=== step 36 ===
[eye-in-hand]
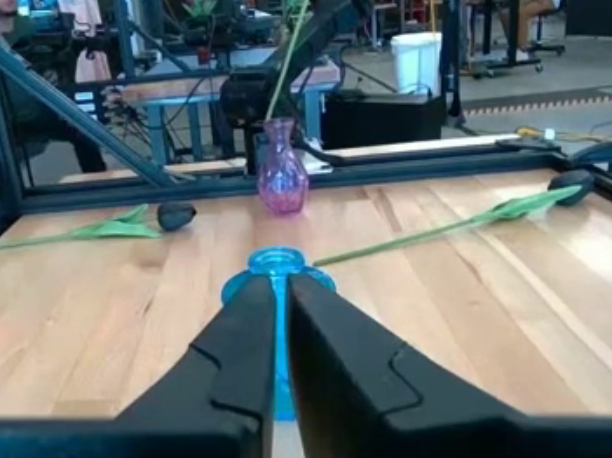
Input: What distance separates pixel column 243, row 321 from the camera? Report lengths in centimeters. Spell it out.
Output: eight centimetres
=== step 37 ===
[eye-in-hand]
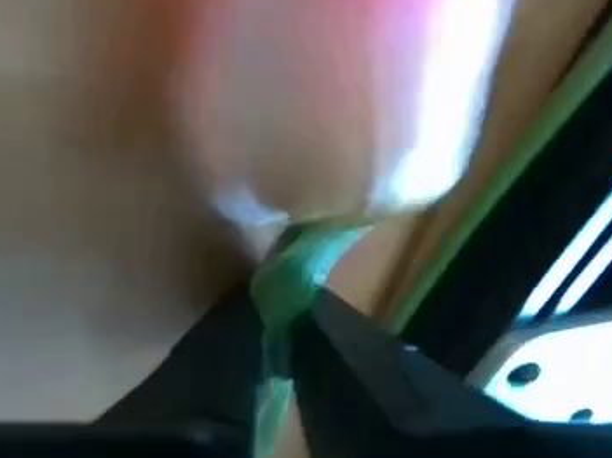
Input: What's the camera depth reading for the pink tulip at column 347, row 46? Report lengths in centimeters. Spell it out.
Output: eight centimetres
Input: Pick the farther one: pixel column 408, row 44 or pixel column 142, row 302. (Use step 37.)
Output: pixel column 142, row 302
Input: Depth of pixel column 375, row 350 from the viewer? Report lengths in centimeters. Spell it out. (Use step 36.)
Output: eight centimetres
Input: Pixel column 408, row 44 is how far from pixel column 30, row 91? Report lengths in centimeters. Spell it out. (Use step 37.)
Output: five centimetres
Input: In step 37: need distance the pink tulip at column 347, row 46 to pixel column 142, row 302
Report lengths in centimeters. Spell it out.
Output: six centimetres
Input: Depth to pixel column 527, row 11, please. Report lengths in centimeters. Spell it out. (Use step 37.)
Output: ten centimetres
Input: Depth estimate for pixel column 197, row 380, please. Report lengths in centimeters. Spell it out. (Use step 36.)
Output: six centimetres
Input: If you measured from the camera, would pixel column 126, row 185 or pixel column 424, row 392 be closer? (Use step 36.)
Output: pixel column 424, row 392
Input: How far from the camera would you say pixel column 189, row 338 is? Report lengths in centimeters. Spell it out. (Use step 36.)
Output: forty-four centimetres
